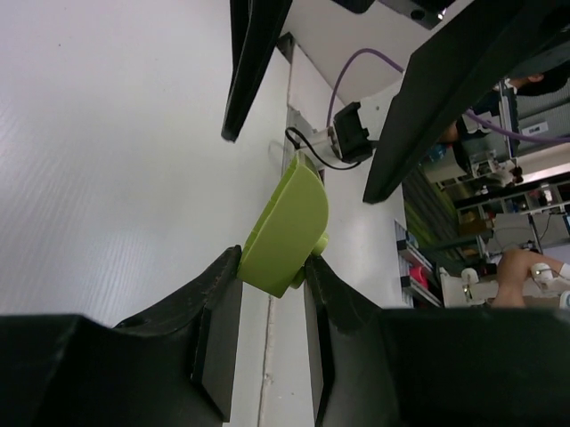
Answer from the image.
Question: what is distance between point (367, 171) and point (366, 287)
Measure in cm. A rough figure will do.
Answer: about 35 cm

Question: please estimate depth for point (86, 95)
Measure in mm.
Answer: about 348 mm

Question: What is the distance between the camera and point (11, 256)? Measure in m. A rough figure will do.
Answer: about 0.26 m

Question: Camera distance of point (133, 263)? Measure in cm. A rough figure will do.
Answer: about 34 cm

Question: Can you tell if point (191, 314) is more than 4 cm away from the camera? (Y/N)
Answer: Y

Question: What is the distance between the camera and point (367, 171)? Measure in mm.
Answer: about 955 mm

